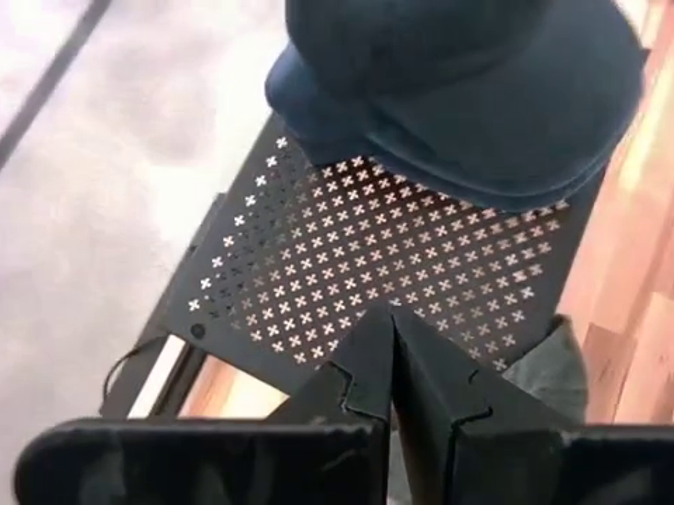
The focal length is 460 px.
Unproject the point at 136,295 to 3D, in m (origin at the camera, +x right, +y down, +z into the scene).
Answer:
(-0.581, 0.125, 1.333)

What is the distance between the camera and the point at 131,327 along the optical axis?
1.310 metres

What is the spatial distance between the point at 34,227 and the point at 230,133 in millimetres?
677

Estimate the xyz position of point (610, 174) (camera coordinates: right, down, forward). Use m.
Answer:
(0.276, -0.079, 0.449)

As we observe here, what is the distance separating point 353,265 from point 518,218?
0.369 feet

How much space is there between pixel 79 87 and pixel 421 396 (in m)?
1.822

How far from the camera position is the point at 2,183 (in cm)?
148.9

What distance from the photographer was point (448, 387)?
6.7 cm

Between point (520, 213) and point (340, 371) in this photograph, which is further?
point (520, 213)

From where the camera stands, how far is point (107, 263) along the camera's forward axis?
4.496ft

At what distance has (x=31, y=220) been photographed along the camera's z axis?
1438 mm

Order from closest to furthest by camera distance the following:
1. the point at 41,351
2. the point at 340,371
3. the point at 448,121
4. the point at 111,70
the point at 340,371
the point at 448,121
the point at 41,351
the point at 111,70

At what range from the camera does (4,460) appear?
1.260 m

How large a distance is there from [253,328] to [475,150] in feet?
0.571

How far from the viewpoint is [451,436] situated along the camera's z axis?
6.2 cm

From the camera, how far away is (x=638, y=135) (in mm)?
456

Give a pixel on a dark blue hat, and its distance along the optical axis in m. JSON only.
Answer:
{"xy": [461, 84], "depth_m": 0.230}

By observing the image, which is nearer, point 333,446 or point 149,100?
point 333,446
